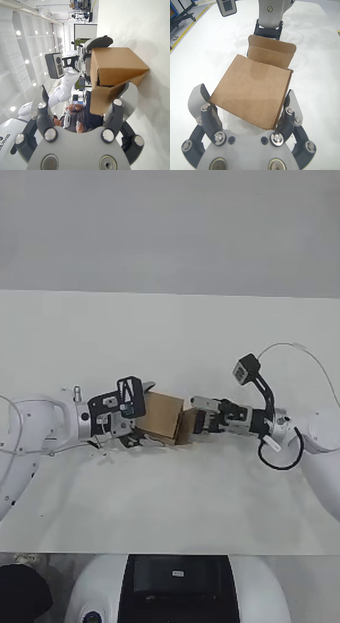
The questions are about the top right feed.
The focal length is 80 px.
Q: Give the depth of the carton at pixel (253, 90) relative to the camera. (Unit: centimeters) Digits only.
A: 9.4
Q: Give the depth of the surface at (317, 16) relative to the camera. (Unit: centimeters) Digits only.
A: 31.1
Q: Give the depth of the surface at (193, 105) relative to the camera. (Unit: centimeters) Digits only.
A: 7.8
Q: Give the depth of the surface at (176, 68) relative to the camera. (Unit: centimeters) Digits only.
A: 21.5
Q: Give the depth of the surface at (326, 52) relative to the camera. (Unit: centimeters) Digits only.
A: 22.2
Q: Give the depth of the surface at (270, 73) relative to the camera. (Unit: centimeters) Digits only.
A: 10.3
